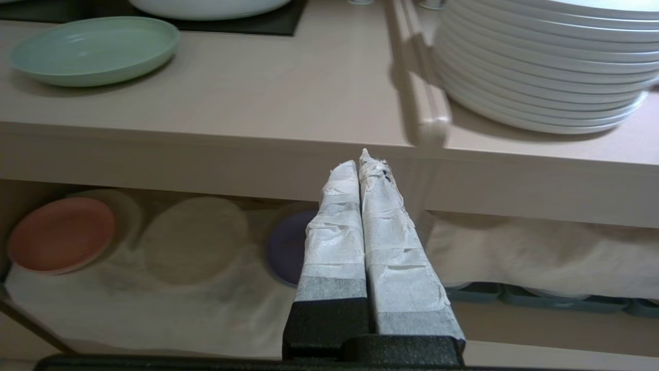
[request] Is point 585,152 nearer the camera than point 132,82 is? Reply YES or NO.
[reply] YES.
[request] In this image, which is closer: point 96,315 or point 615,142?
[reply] Point 615,142 is nearer.
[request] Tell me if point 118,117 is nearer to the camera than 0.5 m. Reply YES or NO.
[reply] YES.
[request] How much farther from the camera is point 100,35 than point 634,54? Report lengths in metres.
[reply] Something like 0.200 m.
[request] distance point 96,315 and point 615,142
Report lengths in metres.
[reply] It's about 0.928 m.
